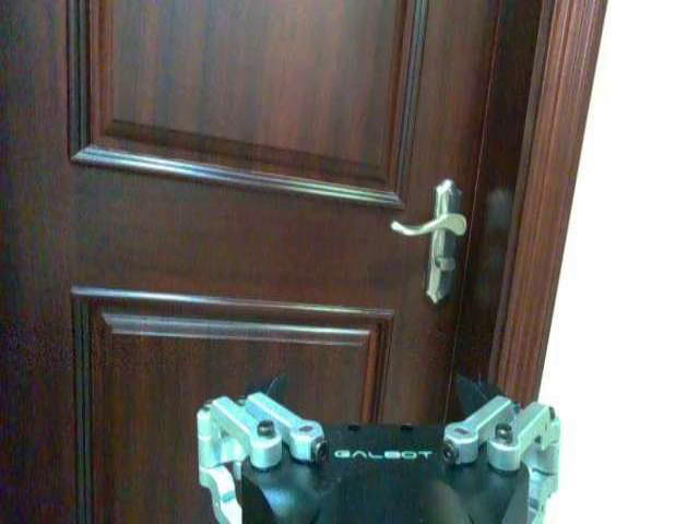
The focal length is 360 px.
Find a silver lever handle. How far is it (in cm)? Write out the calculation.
Pixel: (452, 223)
Opposite edges: (391, 225), (465, 224)
Span in pixels = √((465 − 391)² + (225 − 224)²) = 74 px
True span ≈ 11.4 cm
Distance = focal length × true span ÷ span in pixels = 360 × 11.4 ÷ 74 = 55.5 cm
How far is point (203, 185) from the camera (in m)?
0.488
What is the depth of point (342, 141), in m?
0.521
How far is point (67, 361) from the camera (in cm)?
48.9
